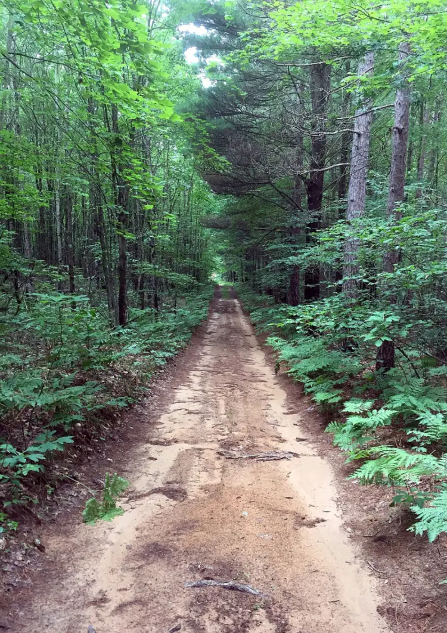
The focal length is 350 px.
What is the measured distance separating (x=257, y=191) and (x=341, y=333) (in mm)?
8753

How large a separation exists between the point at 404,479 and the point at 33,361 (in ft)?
19.1

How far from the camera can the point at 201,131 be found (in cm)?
1180

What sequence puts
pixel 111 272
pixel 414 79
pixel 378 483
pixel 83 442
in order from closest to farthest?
pixel 378 483 → pixel 83 442 → pixel 414 79 → pixel 111 272

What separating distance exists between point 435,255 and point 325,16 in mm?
3941

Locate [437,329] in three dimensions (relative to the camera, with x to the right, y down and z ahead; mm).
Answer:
(3288, 192, 5422)

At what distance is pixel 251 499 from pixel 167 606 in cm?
154

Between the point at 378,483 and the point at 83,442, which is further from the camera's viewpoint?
the point at 83,442

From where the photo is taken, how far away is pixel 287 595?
257cm

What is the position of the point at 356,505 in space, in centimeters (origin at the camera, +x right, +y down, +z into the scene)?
(141, 201, 376)

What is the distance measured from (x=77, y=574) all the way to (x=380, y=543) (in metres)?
2.54

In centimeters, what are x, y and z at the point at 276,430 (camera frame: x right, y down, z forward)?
(90, 193, 598)

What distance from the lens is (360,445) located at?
186 inches

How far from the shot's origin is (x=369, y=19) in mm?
4934

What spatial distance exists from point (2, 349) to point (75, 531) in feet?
14.1

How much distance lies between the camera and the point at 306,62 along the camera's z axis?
447 inches

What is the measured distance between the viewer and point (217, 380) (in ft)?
29.2

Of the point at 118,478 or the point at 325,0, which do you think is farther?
the point at 325,0

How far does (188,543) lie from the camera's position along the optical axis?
3084 mm

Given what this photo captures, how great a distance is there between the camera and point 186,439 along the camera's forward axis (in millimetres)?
5406

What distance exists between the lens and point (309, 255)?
961 cm

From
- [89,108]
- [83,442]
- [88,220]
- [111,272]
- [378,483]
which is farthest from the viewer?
[88,220]
